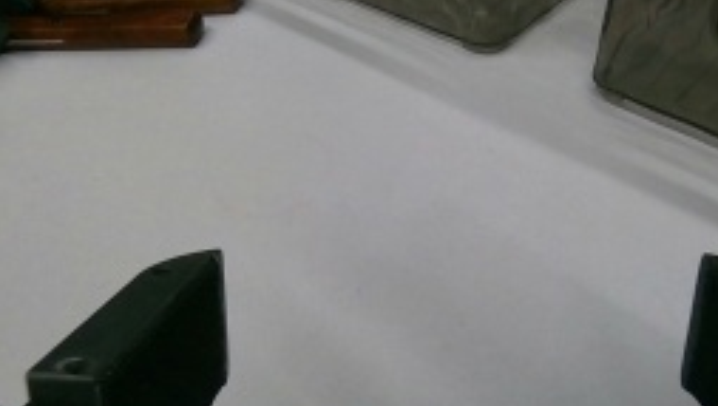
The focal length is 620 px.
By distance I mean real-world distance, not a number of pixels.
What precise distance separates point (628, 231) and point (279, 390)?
103 mm

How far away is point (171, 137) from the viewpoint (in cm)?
22.0

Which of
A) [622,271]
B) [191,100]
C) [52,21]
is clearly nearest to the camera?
[622,271]

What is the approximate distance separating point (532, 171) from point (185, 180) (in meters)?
0.110

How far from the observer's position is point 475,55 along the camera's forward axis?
233 millimetres

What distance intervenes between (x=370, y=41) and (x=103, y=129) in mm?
105

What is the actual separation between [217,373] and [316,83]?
15.7 cm

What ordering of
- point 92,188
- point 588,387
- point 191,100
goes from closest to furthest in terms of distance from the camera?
point 588,387 < point 92,188 < point 191,100

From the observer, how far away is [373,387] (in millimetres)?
144

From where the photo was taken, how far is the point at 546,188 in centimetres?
18.1

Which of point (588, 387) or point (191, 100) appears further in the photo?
point (191, 100)

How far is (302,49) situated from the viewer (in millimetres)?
250

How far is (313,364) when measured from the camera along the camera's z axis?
15.0cm

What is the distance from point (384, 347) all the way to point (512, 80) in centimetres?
11.5

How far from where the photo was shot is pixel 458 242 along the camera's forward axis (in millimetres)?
171

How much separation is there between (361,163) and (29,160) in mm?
118

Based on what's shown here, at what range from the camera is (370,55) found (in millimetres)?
241

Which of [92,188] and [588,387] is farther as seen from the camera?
[92,188]

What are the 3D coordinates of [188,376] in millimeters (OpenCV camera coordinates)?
(-23, 23, 82)

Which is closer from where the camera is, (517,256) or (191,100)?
(517,256)

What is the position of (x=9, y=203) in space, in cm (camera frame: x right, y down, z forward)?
(-11.4, 0.0, 20.7)

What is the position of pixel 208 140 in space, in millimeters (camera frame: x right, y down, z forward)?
(-51, -21, 217)

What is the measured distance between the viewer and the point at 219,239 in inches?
7.23
